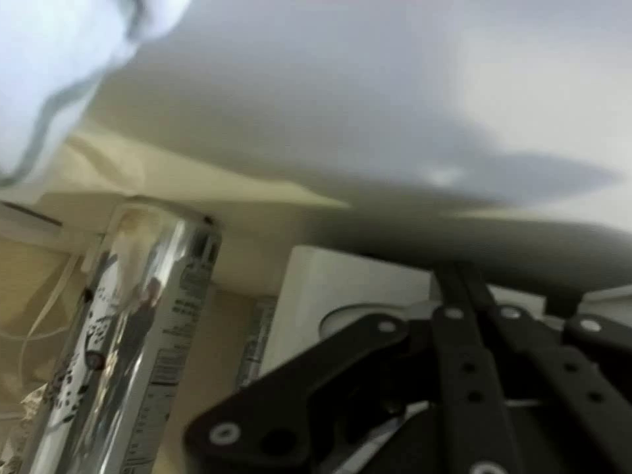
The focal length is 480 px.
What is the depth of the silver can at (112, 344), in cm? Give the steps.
Physical size ~ 5.0 cm
Edge pixels: (71, 330), (182, 368)
Apparent size = sqrt((182 - 71)**2 + (368 - 330)**2) = 117 px
Depth = focal length * physical size / apparent size = 480 * 5.0 / 117 = 20.5 cm
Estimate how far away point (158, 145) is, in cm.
16.0
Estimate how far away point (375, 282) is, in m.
0.174
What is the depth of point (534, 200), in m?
0.137
